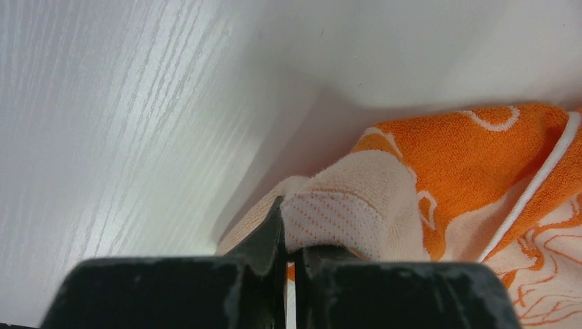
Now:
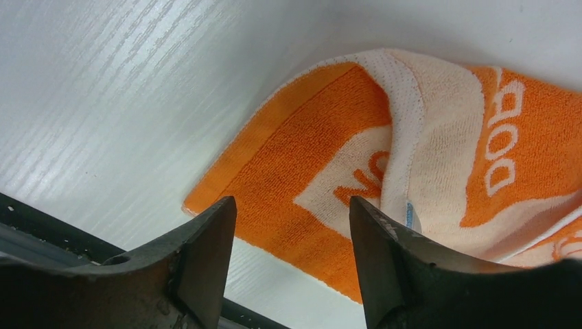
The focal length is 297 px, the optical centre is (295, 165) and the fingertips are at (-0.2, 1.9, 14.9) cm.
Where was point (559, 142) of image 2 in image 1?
[455, 163]
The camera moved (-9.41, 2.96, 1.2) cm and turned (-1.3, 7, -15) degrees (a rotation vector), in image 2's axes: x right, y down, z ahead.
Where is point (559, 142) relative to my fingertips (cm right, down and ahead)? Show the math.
Match in image 1: (455, 163)
Lens distortion: small
Without the rotation = (455, 163) rotated by (1.3, -7, 15) degrees = (407, 191)
Shift in x = 407 − 559 = -152 px
Pixels from centre = 407 − 295 = 112 px
Depth = (focal length × move right − pixels from centre × move ahead) ÷ shift = (297 × (-9.41) − 112 × 1.2) ÷ (-152) = (-2794.77 − 134.4) ÷ (-152) = -2929.17 ÷ (-152) = 19.3 cm
Right of the camera ≈ 17.4 cm
Down from the camera ≈ -1.5 cm
From the fingertips = (right, down, depth) − fingertips = (17.4, -1.5, 19.3) − (-0.2, 1.9, 14.9) = (17.6, -3.4, 4.4) cm
Would the fingertips close on that exact spot? no
